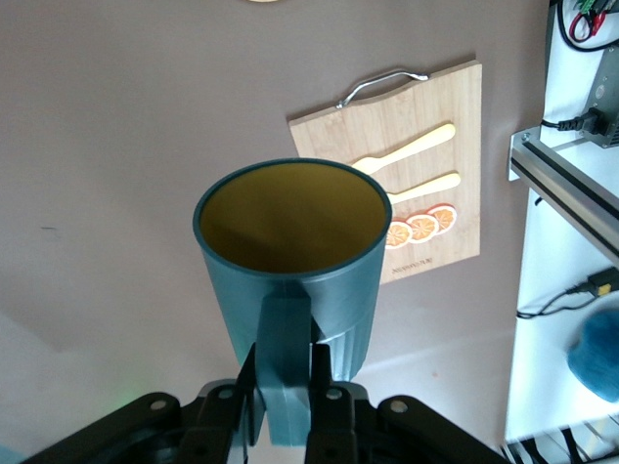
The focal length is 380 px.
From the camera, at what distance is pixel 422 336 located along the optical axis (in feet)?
2.661

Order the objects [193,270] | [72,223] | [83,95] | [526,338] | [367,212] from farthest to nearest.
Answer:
[526,338] > [193,270] > [72,223] > [83,95] > [367,212]

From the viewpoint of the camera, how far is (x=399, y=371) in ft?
2.925

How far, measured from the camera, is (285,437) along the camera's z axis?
0.140 m

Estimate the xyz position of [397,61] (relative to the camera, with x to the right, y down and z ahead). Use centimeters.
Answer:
(10.3, -20.1, 44.4)

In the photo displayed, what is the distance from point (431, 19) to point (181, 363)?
719mm

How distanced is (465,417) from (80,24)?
127.3 cm

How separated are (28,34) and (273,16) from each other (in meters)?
0.243

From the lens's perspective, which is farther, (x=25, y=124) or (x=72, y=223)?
(x=72, y=223)

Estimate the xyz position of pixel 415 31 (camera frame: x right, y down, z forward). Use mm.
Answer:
(119, -226, 427)

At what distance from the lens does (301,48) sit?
1.383ft

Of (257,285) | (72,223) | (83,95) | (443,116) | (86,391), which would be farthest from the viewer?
(86,391)

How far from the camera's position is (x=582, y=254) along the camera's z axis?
72.0 centimetres

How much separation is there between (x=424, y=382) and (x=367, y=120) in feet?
2.406

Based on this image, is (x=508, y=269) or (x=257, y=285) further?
(x=508, y=269)

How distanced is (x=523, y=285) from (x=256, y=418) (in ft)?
2.520

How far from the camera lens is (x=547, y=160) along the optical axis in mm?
487

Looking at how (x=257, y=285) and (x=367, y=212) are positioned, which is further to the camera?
(x=367, y=212)

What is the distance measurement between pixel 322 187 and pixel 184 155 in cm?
35.1

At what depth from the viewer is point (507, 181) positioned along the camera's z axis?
0.575 metres

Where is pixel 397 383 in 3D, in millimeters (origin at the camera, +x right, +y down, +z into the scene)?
(217, 374, 925)

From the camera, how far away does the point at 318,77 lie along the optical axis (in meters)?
0.444

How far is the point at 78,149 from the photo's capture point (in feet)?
1.500
